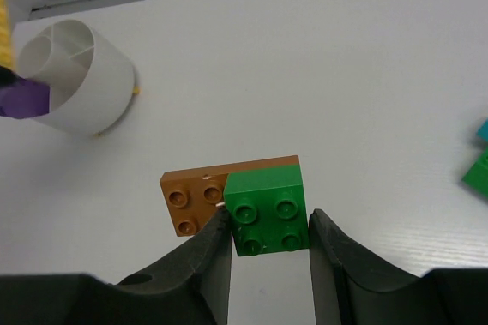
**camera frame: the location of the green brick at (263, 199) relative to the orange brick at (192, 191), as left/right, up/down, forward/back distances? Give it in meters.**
right by 0.032, then down by 0.002, then back by 0.016

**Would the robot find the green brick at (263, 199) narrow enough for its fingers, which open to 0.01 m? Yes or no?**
no

